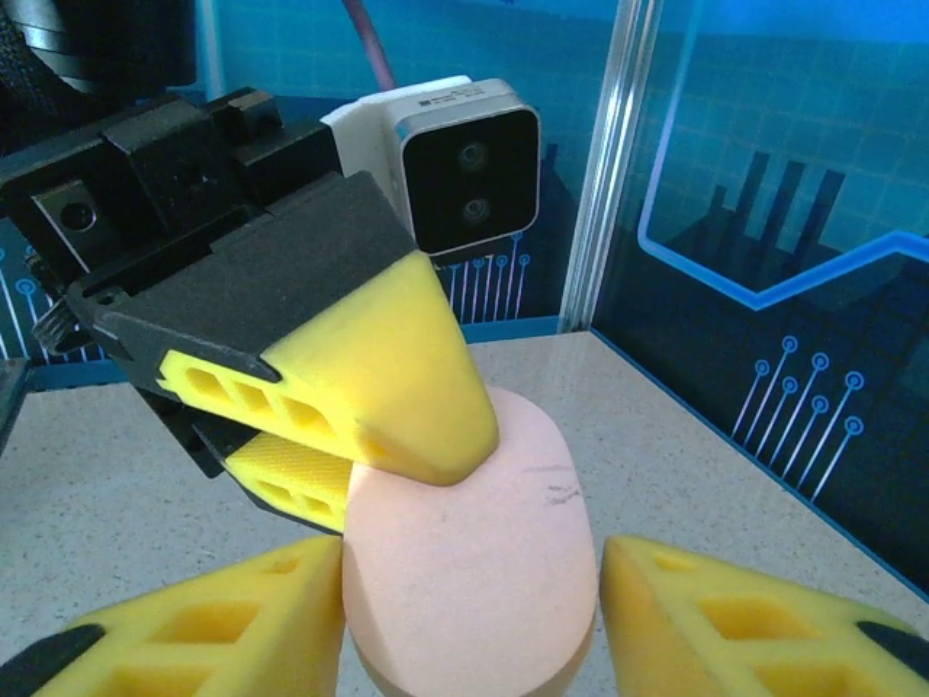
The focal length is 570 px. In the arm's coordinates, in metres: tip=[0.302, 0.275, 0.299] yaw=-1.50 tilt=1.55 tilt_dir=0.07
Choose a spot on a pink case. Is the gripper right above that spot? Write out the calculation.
Pink case: at (472, 581)
Spot straight below the gripper: (475, 565)
Gap right in the image ≈ -0.001 m
Gap up in the image ≈ -0.008 m
Image right, in the arm's axes = (cos(yaw), sin(yaw)) = (cos(-1.50), sin(-1.50)) = (0.071, -0.997)
Image up, in the arm's axes = (-sin(yaw), cos(yaw)) = (0.997, 0.071)
Move = gap right · image right + gap up · image up = -0.001 · (0.071, -0.997) + (-0.008) · (0.997, 0.071) = (-0.008, 0.000) m
New position = tip + move = (0.302, 0.275) + (-0.008, 0.000) = (0.294, 0.275) m
Length of the move = √((-0.008)² + 0.000²) = 0.008 m
Lined up (within 0.02 m)? 0.008 < 0.02, so yes
